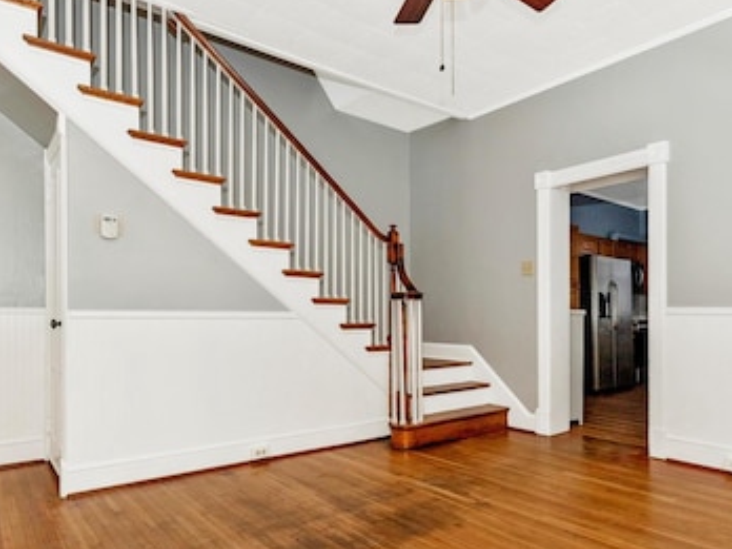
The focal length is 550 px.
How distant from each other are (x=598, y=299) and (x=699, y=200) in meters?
3.16

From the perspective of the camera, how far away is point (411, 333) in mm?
4444

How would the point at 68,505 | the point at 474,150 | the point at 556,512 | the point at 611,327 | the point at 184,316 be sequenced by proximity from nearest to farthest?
the point at 556,512 → the point at 68,505 → the point at 184,316 → the point at 474,150 → the point at 611,327

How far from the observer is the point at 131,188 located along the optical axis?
12.6 feet

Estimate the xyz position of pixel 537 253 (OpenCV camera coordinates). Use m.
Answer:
(1.52, -0.17, 4.67)

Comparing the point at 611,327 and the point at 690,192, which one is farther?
the point at 611,327

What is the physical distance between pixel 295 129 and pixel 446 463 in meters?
3.58

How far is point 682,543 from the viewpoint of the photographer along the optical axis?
89.0 inches

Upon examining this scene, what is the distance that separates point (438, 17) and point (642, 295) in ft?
19.0

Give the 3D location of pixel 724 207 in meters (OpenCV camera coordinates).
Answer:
(2.38, -0.44, 3.36)

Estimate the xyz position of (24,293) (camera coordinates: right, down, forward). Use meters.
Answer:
(-2.43, 0.16, 4.49)

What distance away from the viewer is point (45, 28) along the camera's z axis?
4.16 m

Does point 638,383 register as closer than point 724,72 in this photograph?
No

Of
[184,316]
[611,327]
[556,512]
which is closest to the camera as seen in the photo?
[556,512]

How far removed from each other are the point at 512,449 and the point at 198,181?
2.99 m

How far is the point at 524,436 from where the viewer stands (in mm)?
4525

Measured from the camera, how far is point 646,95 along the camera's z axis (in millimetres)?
3853

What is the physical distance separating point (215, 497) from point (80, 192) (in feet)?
6.60

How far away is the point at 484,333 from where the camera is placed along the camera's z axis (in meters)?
5.20

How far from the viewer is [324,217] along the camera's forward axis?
4991mm

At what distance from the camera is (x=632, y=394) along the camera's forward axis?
21.3 feet

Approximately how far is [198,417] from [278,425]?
58 centimetres

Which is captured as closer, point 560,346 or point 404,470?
point 404,470
